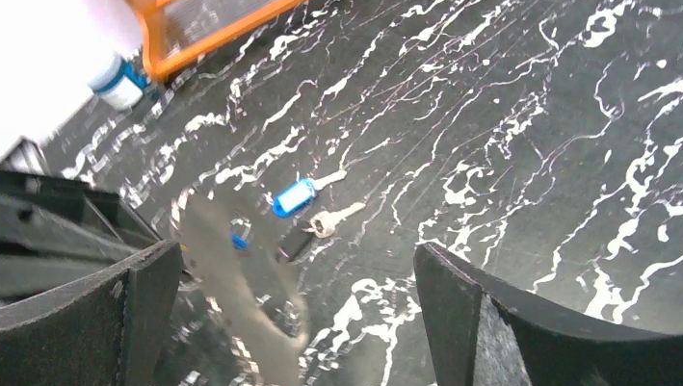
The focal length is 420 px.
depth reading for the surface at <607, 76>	14.4 in
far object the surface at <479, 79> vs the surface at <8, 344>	the surface at <479, 79>
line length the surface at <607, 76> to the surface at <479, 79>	4.1 in
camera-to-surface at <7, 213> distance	7.3 in
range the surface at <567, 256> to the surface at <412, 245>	4.5 in
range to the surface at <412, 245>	14.0 in
